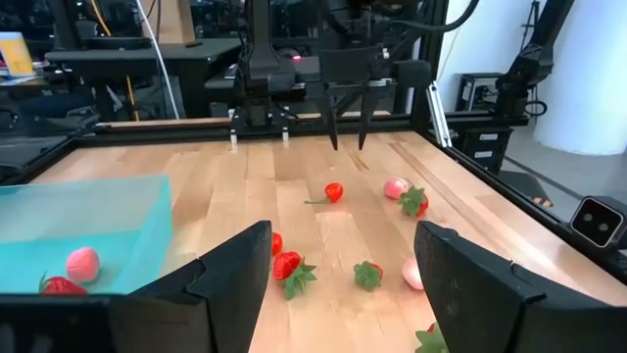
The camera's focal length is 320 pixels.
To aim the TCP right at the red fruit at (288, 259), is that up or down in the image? down
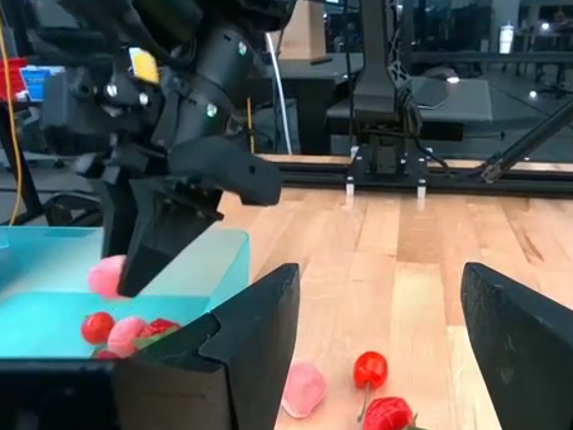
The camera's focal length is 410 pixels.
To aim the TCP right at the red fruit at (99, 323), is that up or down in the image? down
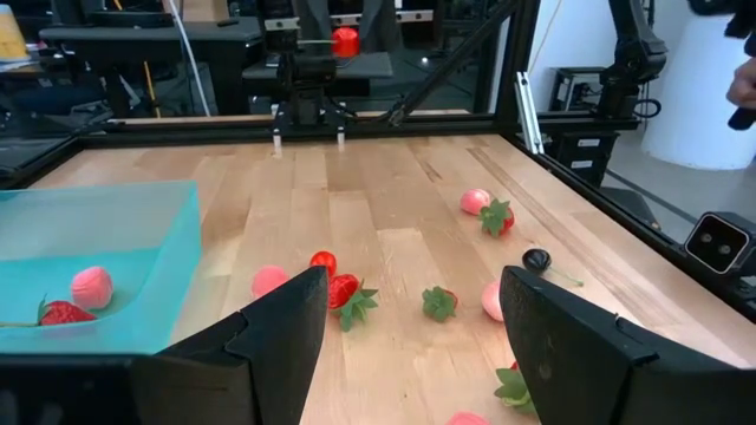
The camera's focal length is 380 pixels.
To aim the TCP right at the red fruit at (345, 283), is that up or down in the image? down
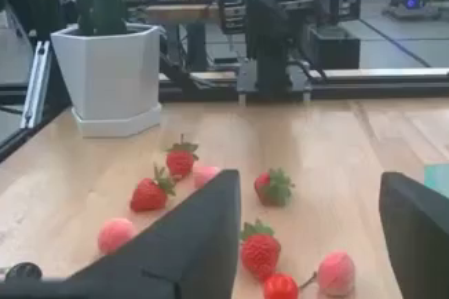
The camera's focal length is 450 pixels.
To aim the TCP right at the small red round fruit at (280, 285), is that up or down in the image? down
